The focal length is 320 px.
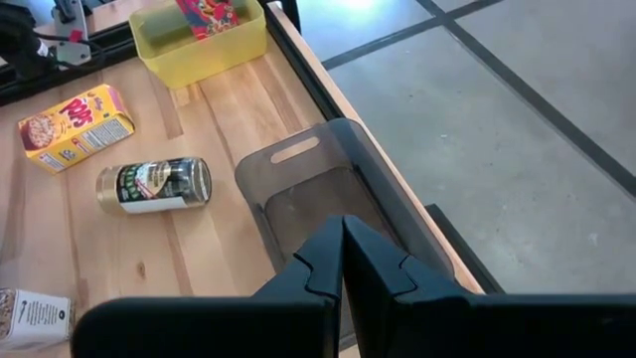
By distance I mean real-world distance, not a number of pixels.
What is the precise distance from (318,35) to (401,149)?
2.838ft

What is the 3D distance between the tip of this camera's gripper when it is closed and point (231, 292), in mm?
275

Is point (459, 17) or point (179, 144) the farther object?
point (459, 17)

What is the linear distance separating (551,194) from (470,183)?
30.0 centimetres

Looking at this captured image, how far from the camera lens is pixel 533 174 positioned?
1299 mm

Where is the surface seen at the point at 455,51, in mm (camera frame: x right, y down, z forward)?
(717, -654, 1661)

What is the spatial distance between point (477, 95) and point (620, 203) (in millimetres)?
689

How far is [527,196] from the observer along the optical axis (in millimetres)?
1258

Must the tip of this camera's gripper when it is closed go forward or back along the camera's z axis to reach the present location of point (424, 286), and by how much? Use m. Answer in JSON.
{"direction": "back", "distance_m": 0.048}

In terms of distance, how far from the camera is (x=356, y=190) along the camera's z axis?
38.8 centimetres

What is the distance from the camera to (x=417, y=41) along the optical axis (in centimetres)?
172.1

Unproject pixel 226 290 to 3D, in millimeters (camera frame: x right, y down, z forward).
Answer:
(-96, 120, 345)

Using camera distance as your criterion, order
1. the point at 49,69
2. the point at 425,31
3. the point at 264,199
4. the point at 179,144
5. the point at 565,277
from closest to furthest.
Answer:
the point at 264,199, the point at 179,144, the point at 49,69, the point at 565,277, the point at 425,31

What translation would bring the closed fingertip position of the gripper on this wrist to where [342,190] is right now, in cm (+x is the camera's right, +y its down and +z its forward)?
(2.0, -0.4, 28.1)

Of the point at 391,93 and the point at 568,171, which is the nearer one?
the point at 568,171

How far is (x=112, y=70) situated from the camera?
533 millimetres

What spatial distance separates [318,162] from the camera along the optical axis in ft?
1.269

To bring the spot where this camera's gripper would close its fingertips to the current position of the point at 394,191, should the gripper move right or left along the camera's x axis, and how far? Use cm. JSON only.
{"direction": "right", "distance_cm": 6.1}

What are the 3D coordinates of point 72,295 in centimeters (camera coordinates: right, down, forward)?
(-27.1, 13.0, 35.6)

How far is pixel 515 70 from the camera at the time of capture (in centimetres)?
156.8

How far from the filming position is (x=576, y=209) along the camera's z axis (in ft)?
3.985

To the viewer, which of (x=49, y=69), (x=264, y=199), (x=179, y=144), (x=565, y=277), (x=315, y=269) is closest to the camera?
(x=315, y=269)

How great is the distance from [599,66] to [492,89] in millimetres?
531

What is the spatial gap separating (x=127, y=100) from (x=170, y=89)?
0.067 m

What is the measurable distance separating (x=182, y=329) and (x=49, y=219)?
1.615 feet

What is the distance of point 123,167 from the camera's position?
0.368 meters

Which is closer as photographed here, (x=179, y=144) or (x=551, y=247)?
(x=179, y=144)
